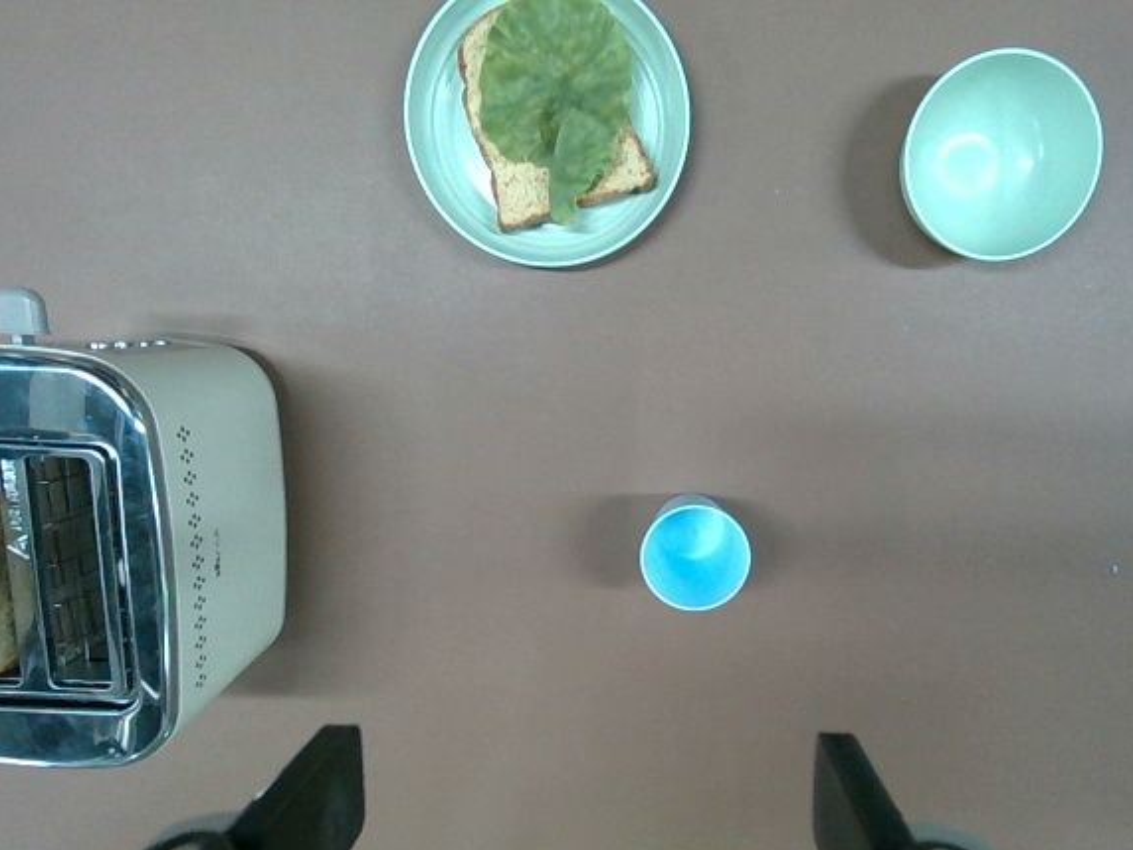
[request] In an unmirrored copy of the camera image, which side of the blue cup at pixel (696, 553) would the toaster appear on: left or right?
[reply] left
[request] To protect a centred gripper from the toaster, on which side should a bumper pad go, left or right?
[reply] left
